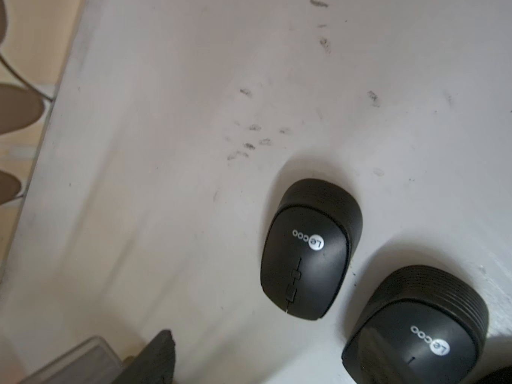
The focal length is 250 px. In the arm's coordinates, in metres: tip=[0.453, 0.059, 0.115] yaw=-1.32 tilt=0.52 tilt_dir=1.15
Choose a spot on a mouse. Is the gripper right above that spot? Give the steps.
Mouse: pixel (311, 250)
Going straight down, the gripper lands at: (311, 269)
Gap right in the picture ≈ 0.000 m
Gap up in the picture ≈ 0.012 m
Picture right, in the arm's axes = (cos(yaw), sin(yaw)) = (cos(-1.32), sin(-1.32)) = (0.248, -0.969)
Picture up, in the arm's axes = (-sin(yaw), cos(yaw)) = (0.969, 0.248)
Move = gap right × picture right + gap up × picture up = 0.000 × (0.248, -0.969) + 0.012 × (0.969, 0.248) = (0.012, 0.003) m
Goal = tip + move = (0.453, 0.059) + (0.012, 0.003) = (0.465, 0.062) m
Length of the move = √(0.012² + 0.003²) = 0.012 m
Lined up (within 0.02 m)? 0.012 < 0.02, so yes
